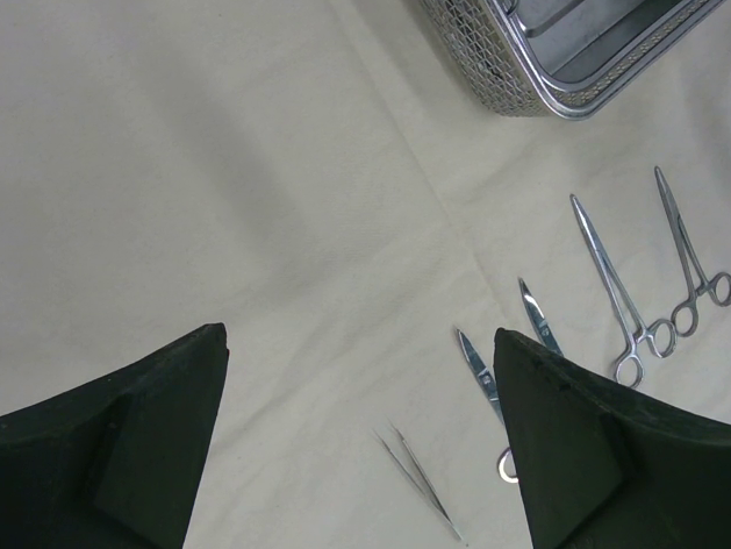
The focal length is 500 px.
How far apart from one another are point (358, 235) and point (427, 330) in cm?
7.8

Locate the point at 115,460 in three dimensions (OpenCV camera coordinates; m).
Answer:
(-0.042, 0.031, 0.083)

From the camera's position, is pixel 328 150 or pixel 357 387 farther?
pixel 357 387

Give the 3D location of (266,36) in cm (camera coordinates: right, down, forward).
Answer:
(-5.2, -12.5, 26.3)

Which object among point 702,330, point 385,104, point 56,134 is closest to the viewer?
point 56,134

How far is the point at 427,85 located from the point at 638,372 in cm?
27.3

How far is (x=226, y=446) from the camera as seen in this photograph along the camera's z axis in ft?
0.964

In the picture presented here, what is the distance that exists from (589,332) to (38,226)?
353 millimetres

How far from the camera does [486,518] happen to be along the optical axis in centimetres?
36.6

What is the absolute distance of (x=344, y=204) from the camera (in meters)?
0.292

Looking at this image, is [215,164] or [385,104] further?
[385,104]

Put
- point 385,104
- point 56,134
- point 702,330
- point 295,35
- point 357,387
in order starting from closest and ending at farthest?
1. point 56,134
2. point 295,35
3. point 385,104
4. point 357,387
5. point 702,330

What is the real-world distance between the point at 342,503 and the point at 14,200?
0.836 feet

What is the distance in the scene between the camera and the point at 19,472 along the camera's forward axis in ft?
0.198

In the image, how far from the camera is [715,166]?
37.7cm

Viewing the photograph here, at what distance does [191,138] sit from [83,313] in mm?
106

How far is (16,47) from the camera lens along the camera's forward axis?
0.230 metres

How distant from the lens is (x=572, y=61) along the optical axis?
12.44 inches

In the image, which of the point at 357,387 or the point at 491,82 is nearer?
the point at 491,82

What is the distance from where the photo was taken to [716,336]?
40.9 centimetres

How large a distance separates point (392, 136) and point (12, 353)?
0.232 meters

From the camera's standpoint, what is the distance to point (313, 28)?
0.269 metres

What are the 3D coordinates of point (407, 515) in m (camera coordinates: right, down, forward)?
(0.029, 0.166, 0.343)
